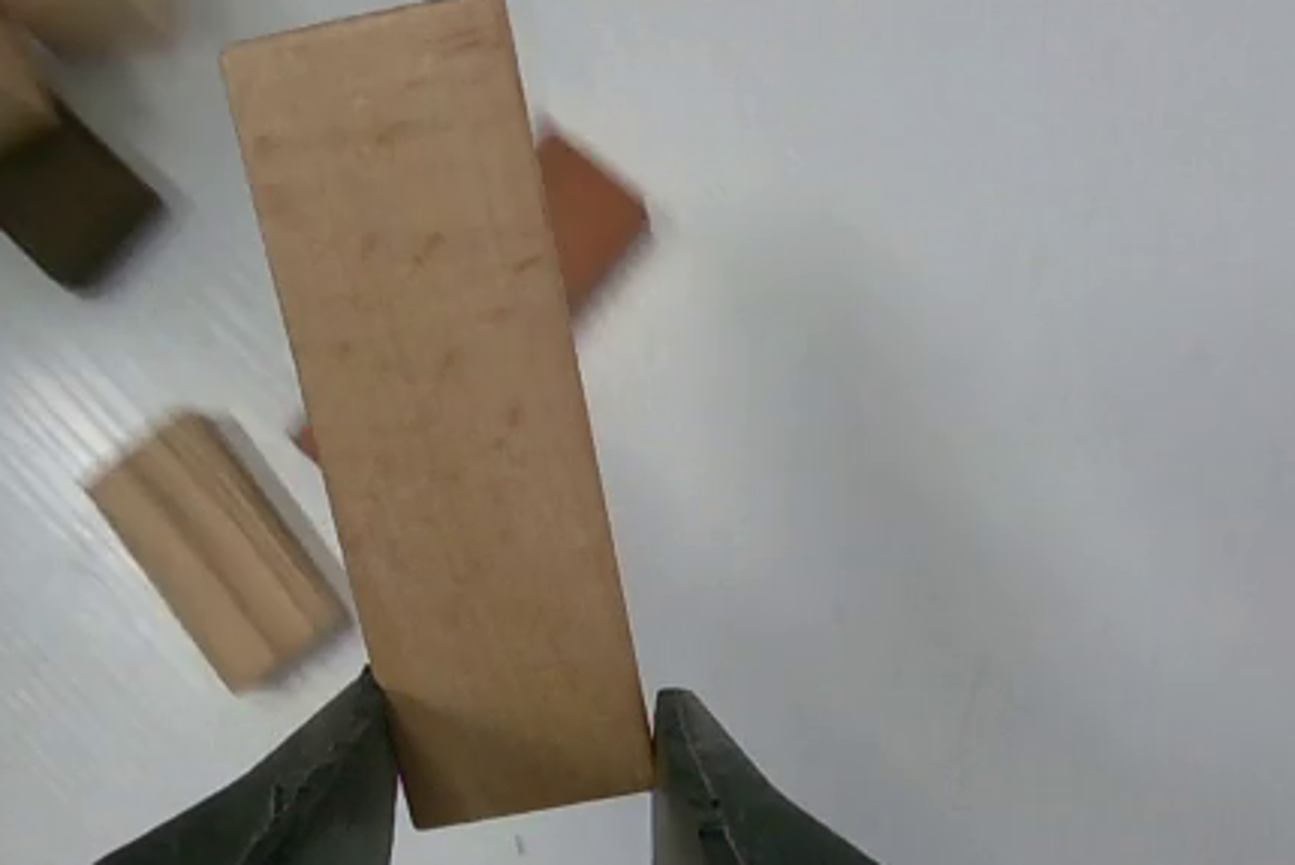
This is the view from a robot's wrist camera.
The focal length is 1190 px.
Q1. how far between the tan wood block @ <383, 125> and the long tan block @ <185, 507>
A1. 17.0 cm

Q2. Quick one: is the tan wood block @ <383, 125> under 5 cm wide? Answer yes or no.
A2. yes

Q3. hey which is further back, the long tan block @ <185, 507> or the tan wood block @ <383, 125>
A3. the long tan block

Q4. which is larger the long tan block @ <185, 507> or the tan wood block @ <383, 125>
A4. the tan wood block

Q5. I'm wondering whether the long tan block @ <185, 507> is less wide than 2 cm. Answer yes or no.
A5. no

